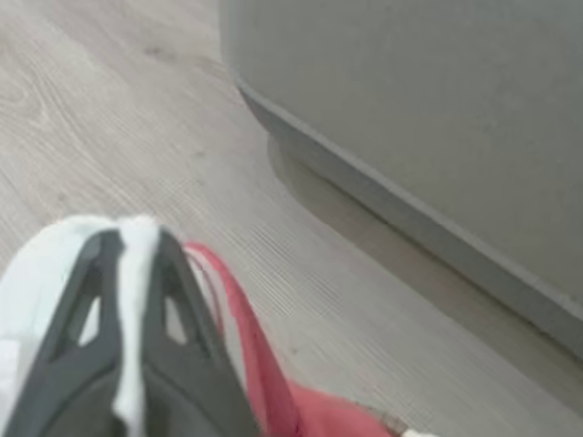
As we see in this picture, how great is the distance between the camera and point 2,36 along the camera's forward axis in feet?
2.750

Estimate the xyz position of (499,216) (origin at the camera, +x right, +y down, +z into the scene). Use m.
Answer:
(0.127, -0.003, 0.476)

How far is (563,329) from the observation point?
0.511 meters

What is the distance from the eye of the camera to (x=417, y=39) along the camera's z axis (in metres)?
0.447

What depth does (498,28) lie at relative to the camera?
0.406m

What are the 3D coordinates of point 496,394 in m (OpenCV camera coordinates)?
(0.149, 0.130, 0.575)

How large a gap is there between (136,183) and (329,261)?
0.203 metres

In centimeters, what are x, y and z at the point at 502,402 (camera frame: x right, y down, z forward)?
(15.2, 13.5, 57.1)

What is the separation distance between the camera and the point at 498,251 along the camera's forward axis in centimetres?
49.5

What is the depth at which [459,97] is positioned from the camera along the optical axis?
0.447m

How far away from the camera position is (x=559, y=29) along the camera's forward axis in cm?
38.6

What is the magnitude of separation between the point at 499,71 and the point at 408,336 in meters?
0.255

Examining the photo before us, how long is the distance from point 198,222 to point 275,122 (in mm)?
127

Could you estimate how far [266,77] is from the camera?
57.0 centimetres

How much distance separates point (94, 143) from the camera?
2.368ft
